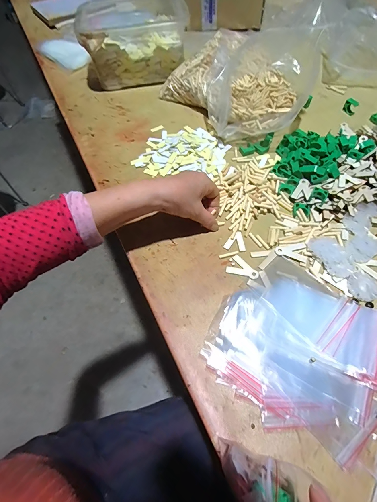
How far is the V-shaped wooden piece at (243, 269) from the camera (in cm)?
38.6
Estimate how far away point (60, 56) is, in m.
0.697
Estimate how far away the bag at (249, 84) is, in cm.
54.4
